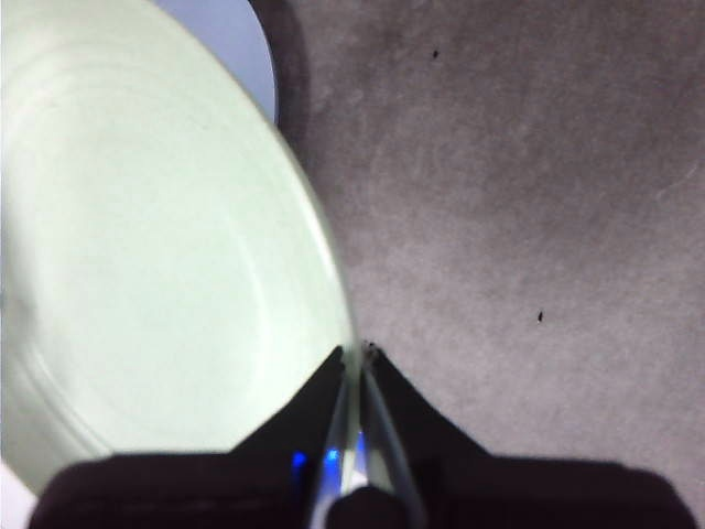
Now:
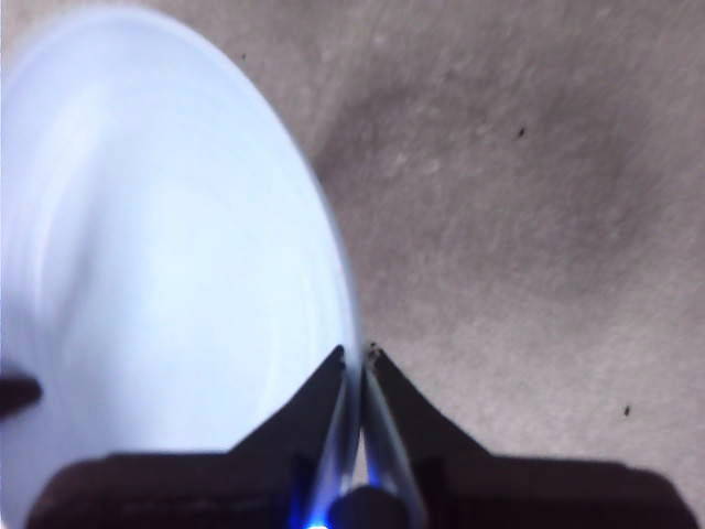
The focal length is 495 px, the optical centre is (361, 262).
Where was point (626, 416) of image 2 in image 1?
[539, 320]
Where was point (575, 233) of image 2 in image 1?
[489, 152]
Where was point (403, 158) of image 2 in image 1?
[329, 89]
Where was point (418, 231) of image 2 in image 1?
[348, 162]
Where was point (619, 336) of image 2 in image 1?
[532, 248]
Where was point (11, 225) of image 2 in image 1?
out of view
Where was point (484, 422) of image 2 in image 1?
[418, 335]
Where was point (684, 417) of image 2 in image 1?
[591, 318]
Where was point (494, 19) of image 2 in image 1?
out of view
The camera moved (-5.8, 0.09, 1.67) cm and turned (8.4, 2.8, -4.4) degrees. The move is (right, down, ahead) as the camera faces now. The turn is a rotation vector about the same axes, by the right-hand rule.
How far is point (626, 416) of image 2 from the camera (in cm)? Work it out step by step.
Same point in image 1: (539, 320)
Lens distortion: small
Corrected for the turn = (539, 320) rotated by (-8.4, -2.8, 4.4) degrees = (509, 407)
Shift in x = 509 - 626 = -117 px
Pixels from centre = 509 - 361 = 148 px
Depth = (focal length × move right - pixels from centre × move ahead) / shift = (495 × (-5.8) - 148 × 1.67) / (-117) = (-2871 - 247.16) / (-117) = -3118.16 / (-117) = 26.7 cm
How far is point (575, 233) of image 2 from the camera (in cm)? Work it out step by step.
Same point in image 1: (489, 152)
Lens distortion: small
Corrected for the turn = (489, 152) rotated by (-8.4, -2.8, 4.4) degrees = (466, 236)
Shift in x = 466 - 575 = -109 px
Pixels from centre = 466 - 361 = 105 px
Depth = (focal length × move right - pixels from centre × move ahead) / shift = (495 × (-5.8) - 105 × 1.67) / (-109) = (-2871 - 175.35) / (-109) = -3046.35 / (-109) = 27.9 cm
